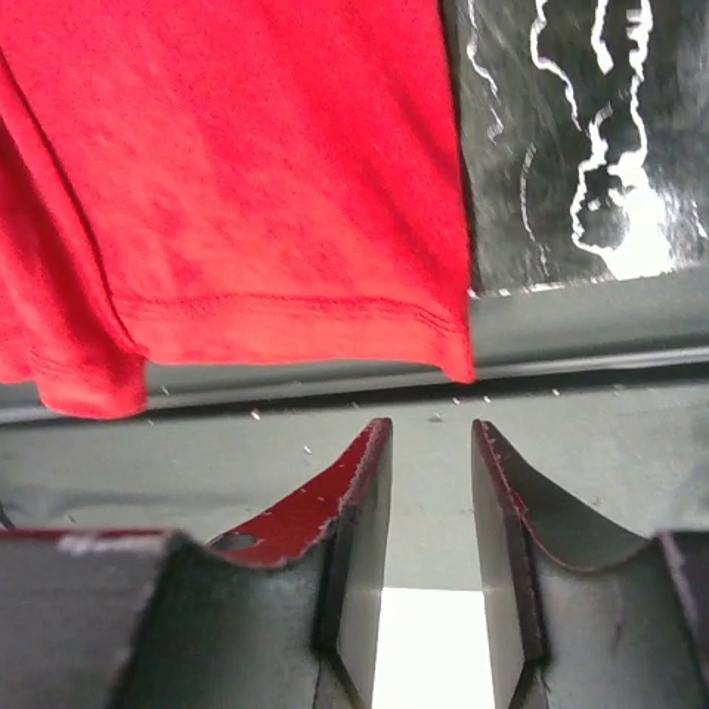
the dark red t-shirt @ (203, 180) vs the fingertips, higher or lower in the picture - higher
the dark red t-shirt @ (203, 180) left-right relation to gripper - left
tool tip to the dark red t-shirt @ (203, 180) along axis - 96 millimetres
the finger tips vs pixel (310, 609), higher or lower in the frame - higher
